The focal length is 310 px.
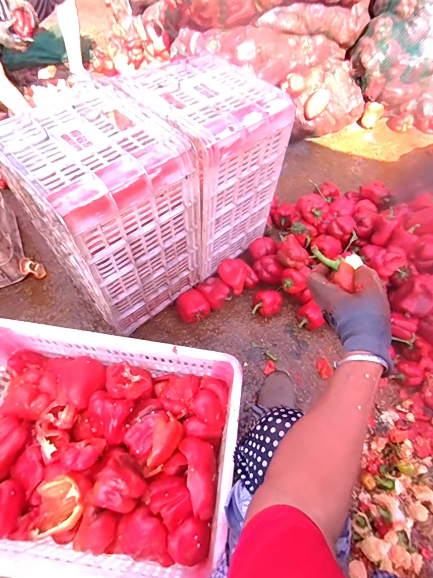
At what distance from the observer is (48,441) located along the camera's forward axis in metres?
0.577

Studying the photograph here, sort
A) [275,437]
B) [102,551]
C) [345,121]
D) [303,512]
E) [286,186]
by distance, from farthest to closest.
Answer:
[345,121], [286,186], [102,551], [275,437], [303,512]

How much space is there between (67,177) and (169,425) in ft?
1.597

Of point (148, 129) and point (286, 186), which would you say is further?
point (286, 186)

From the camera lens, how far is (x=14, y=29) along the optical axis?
48.75 inches

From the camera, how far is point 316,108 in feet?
4.435

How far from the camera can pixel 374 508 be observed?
0.704m

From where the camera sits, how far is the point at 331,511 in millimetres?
286

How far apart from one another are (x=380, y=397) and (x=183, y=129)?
85.5 cm

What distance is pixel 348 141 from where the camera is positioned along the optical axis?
160.1 cm

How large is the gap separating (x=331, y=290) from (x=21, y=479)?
0.614 m

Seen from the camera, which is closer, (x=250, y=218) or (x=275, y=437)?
(x=275, y=437)

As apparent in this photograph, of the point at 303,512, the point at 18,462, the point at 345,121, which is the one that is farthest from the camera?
the point at 345,121

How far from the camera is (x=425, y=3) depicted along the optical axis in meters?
1.369

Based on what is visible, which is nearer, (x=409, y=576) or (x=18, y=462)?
(x=18, y=462)

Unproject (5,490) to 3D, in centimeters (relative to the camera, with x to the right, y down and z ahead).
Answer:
(-35.3, 33.7, 51.9)

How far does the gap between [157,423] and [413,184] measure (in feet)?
3.834

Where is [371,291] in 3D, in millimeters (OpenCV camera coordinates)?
(187, 3, 376)

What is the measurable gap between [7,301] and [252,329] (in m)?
0.771

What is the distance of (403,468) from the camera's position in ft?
2.452

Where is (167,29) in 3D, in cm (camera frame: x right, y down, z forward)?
(-25.2, -132.8, 159.5)

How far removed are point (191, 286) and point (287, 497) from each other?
738 millimetres

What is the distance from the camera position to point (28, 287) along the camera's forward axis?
1012 mm
